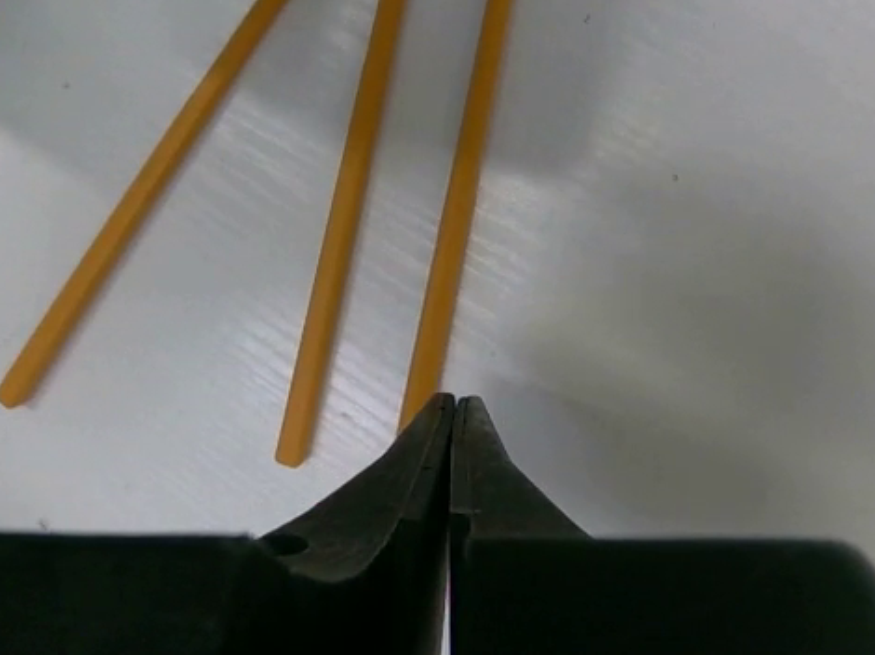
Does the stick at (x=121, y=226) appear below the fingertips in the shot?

no

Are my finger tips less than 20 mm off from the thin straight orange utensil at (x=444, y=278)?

no

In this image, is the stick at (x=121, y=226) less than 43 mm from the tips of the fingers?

no

